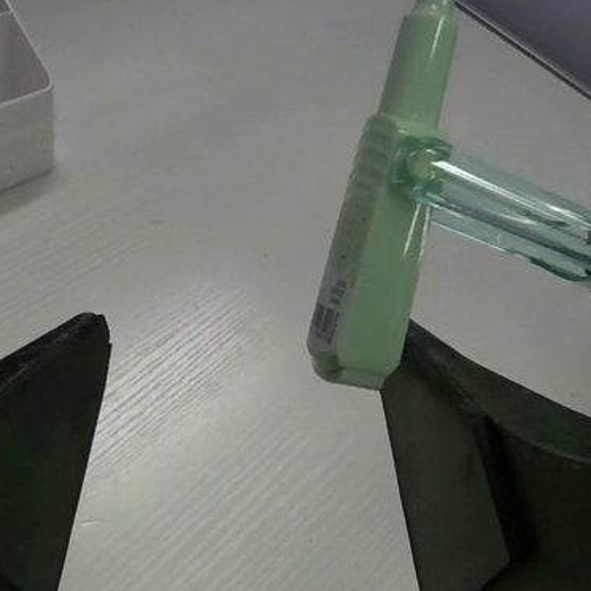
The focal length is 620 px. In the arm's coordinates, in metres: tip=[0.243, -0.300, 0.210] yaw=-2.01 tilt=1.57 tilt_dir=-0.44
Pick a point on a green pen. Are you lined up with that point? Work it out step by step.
Green pen: pixel (412, 180)
Spot straight below the gripper: (178, 539)
Error right in the image ≈ 0.020 m
Error up in the image ≈ -0.006 m (as if seen from straight overhead; perspective puts the point's pixel above the landing spot)
Image right, in the arm's axes = (cos(yaw), sin(yaw)) = (cos(-2.01), sin(-2.01)) = (-0.425, -0.905)
Image up, in the arm's axes = (-sin(yaw), cos(yaw)) = (0.905, -0.425)
Move = error right * image right + error up * image up = 0.020 * (-0.425, -0.905) + (-0.006) * (0.905, -0.425) = (-0.014, -0.016) m
Goal = tip + move = (0.243, -0.300) + (-0.014, -0.016) = (0.229, -0.316) m
Length of the move = sqrt((-0.014)^2 + (-0.016)^2) = 0.021 m
Lined up (within 0.02 m)? 0.021 >= 0.02, so no
